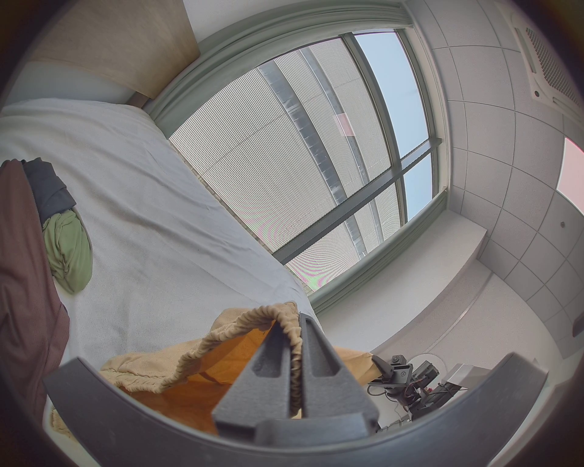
The 3D distance between the spot at (411, 165) and the spot at (206, 201) comes to 7 ft.
The range from the camera to the spot at (411, 165) is 5 ft.
From the lens, the spot at (232, 275) is about 2 ft away.
The real-world distance between the spot at (232, 275) and the spot at (398, 344) is approximately 8 ft.
As far as I can tell, the spot at (171, 270) is 1 ft from the camera.
Straight-line distance, the spot at (304, 215) to the spot at (171, 270): 4 ft.
From the viewpoint of this photo, the spot at (304, 215) is 5 ft away.
From the lens, the spot at (398, 344) is about 5 ft away.
